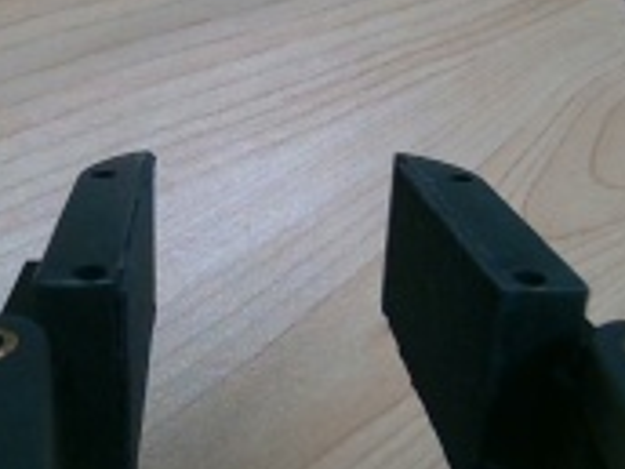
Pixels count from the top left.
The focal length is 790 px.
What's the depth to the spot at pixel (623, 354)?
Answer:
72 millimetres
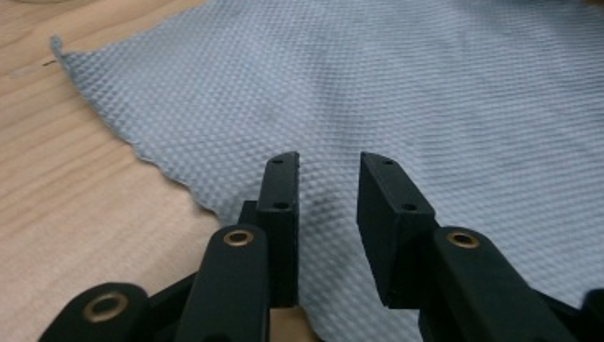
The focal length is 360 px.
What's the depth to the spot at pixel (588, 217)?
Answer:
131 millimetres
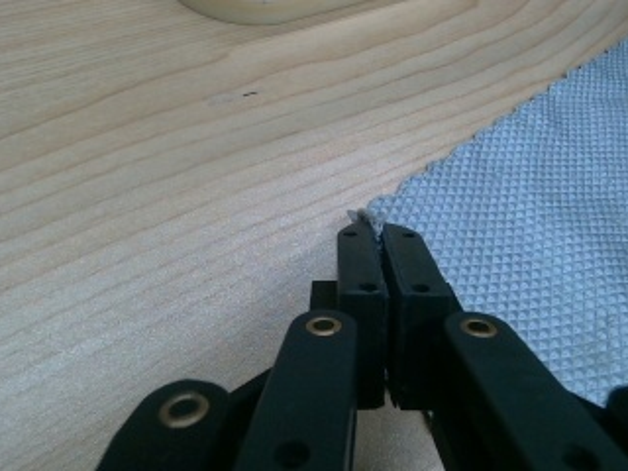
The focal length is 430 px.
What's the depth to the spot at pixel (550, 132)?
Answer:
159 millimetres
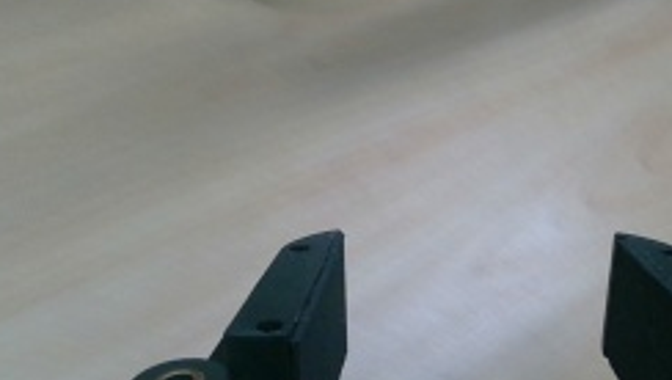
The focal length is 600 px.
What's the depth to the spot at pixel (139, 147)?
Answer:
204 millimetres
